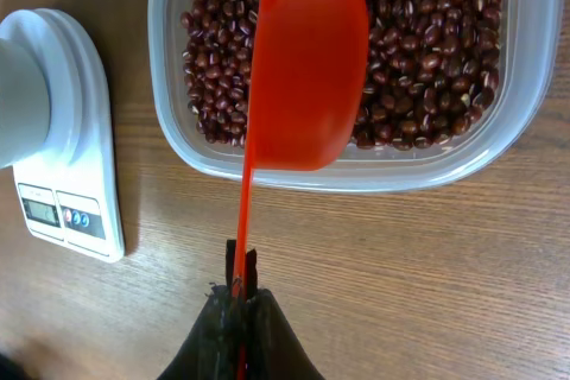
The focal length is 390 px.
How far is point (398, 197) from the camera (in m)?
0.209
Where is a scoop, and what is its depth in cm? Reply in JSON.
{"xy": [311, 36], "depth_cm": 9.8}
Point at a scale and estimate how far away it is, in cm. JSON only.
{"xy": [65, 184], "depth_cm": 35.1}
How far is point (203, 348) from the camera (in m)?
0.063
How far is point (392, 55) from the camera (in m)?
0.165
